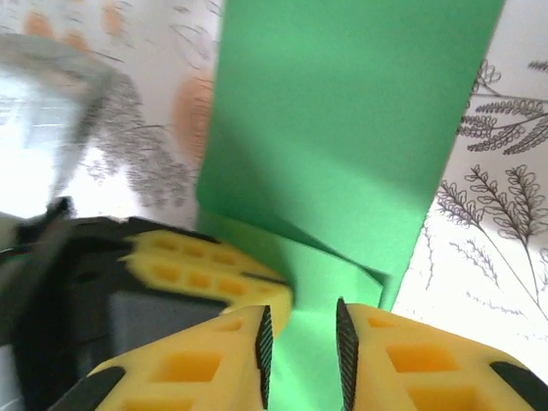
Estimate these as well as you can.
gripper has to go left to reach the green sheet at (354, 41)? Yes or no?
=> No
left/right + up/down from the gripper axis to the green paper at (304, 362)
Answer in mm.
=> Right 1 mm, down 68 mm
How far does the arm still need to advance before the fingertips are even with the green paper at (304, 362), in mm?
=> 43 mm
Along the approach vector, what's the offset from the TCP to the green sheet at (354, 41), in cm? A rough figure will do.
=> 6 cm
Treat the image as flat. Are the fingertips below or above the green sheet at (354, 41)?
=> Below
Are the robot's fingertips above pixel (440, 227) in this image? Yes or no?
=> No
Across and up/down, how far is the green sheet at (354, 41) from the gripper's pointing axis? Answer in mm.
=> Right 17 mm, up 59 mm
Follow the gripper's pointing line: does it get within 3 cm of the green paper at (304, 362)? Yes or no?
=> No
